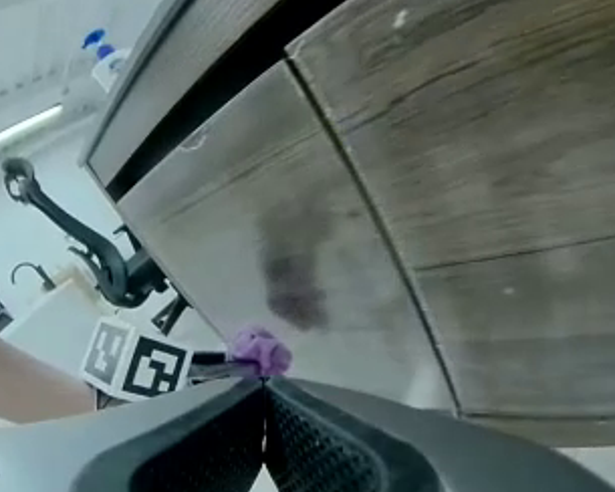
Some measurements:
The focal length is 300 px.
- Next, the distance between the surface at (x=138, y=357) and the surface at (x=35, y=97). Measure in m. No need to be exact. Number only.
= 4.55
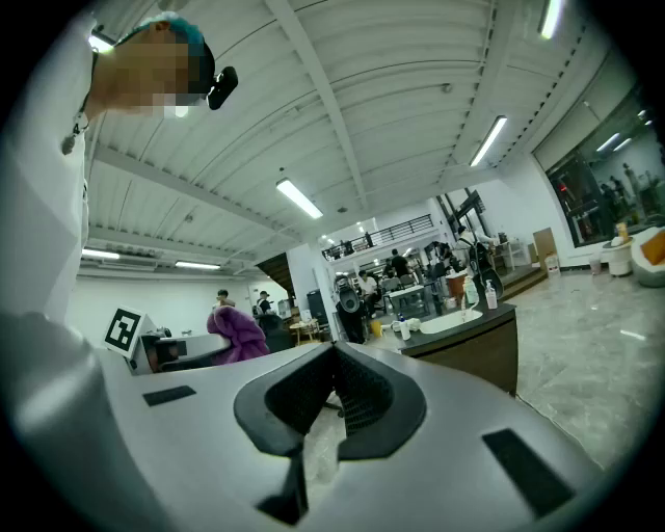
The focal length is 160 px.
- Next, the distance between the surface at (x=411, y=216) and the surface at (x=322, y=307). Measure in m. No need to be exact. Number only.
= 4.20
